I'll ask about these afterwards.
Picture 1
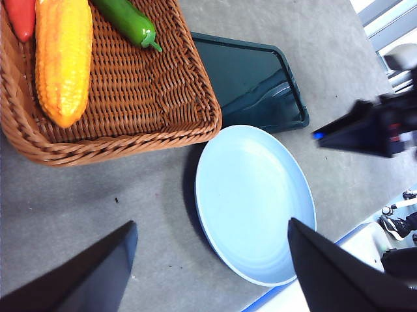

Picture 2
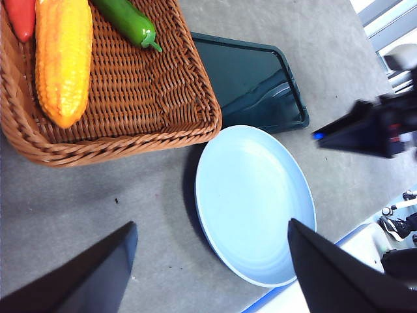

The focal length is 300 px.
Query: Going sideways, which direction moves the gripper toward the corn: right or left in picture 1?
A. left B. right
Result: A.
